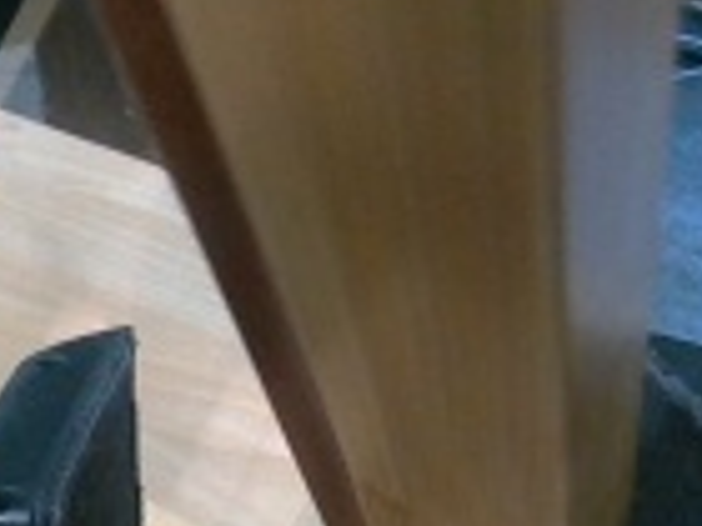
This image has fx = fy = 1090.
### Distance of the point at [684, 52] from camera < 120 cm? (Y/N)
N

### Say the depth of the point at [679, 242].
152.1 cm

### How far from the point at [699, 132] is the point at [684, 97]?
10.9 cm

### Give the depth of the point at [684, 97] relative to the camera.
183.9 cm

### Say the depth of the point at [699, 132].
175.2 cm

